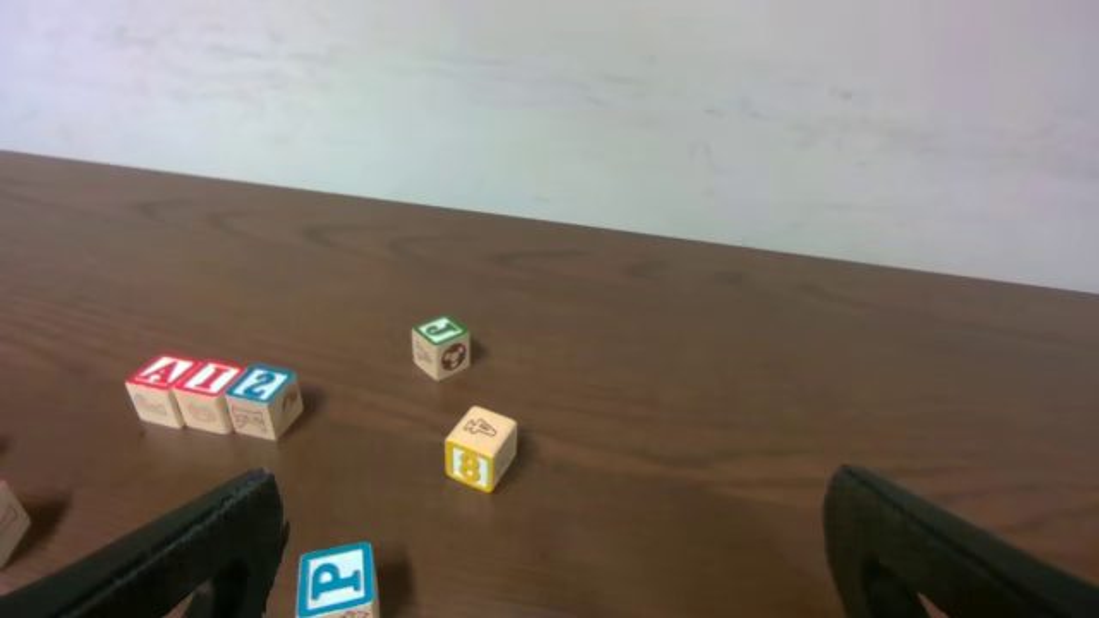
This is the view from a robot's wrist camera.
The width of the cube near (440, 335) is 4.4 cm.
From the lens, the cube near (440, 335) is about 38.2 cm away.
